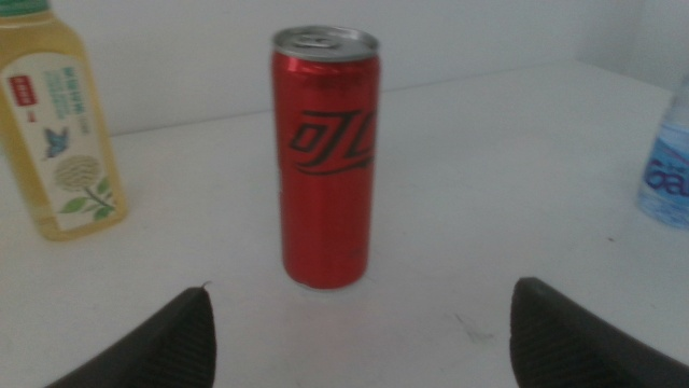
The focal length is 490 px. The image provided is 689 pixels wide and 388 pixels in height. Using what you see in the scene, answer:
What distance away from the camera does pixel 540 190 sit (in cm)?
43.0

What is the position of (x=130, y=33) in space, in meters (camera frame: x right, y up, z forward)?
(-0.204, 0.153, 0.468)

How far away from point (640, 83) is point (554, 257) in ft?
1.542

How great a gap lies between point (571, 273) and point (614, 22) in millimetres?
598

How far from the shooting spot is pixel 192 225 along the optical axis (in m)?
0.371

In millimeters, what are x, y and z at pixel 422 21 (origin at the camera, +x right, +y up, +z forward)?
(96, 214, 605)

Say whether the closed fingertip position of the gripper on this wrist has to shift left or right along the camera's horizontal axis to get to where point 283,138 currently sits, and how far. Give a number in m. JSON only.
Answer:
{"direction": "left", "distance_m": 0.036}

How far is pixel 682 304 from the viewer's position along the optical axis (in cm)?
30.5

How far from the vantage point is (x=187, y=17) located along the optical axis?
1.585ft

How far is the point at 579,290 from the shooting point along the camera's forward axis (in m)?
0.318

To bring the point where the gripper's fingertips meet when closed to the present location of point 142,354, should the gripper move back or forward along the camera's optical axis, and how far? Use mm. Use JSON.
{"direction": "back", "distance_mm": 34}

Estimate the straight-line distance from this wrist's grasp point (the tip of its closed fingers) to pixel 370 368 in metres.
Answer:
0.153

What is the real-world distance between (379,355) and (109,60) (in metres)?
0.385

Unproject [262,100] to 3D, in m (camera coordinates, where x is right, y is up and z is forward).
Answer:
(-0.095, 0.108, 0.563)

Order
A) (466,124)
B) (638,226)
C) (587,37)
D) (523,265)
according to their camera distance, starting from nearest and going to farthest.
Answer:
1. (523,265)
2. (638,226)
3. (466,124)
4. (587,37)

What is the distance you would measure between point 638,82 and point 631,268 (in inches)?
18.24

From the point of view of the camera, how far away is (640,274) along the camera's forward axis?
1.086 feet

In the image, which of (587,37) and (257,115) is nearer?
(257,115)

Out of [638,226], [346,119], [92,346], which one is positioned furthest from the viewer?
[638,226]

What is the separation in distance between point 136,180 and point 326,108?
26.3 cm

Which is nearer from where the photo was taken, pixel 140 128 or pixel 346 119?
pixel 346 119

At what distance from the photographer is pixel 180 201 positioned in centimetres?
40.1

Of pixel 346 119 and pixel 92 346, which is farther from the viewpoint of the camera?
pixel 92 346

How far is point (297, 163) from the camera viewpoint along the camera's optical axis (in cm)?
25.4

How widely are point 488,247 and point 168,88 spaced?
358 millimetres

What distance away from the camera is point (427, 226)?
0.381 m

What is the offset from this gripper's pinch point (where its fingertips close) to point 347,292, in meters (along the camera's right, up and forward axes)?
(-0.003, -0.031, 0.191)
